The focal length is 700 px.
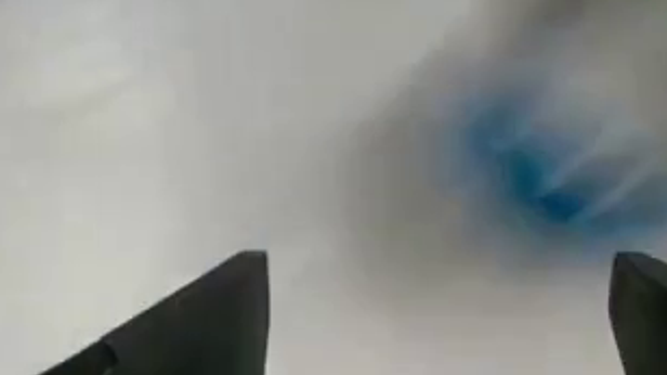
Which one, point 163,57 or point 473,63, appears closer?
point 163,57

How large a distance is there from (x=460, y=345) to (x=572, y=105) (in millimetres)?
239

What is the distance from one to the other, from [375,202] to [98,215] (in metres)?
0.162

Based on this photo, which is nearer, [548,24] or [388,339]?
[388,339]

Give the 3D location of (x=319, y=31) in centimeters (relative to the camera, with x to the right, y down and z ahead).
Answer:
(-0.9, -10.6, 47.8)

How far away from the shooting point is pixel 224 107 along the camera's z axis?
420 millimetres

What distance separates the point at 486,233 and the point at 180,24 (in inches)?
9.28

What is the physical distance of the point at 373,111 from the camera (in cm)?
46.9

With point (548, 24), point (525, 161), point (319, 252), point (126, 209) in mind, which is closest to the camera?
point (126, 209)

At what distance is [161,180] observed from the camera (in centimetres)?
38.3

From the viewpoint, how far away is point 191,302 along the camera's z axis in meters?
0.086

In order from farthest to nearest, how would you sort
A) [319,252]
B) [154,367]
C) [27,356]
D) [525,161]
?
[525,161]
[319,252]
[27,356]
[154,367]

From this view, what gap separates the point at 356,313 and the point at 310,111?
13.0cm

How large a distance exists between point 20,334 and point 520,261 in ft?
0.987

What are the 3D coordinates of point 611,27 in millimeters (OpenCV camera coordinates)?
(264, -152, 647)

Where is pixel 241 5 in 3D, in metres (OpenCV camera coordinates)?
(-0.059, -0.119, 0.459)

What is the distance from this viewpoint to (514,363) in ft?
1.412

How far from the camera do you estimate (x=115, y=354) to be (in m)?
0.073

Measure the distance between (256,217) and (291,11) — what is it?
0.157 meters

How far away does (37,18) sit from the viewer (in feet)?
1.288

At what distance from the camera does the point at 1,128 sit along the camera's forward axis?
1.175ft

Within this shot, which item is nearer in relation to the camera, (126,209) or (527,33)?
(126,209)

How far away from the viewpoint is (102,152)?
1.235ft
